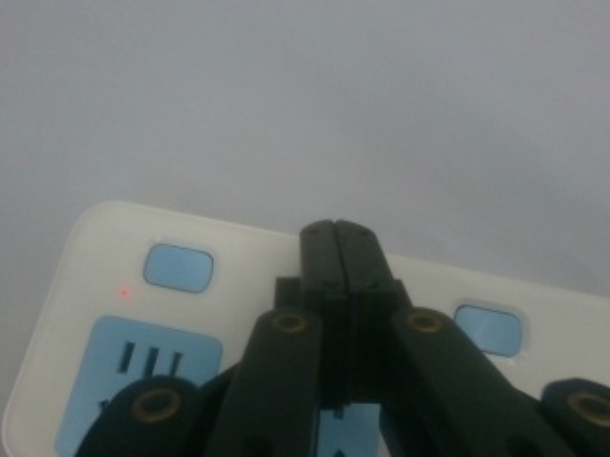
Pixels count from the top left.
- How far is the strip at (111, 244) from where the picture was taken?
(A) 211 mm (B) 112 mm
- B
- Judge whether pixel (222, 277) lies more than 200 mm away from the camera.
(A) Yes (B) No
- B
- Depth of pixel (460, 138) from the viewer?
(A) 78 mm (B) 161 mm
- B
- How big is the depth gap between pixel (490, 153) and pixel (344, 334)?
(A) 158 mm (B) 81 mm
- B
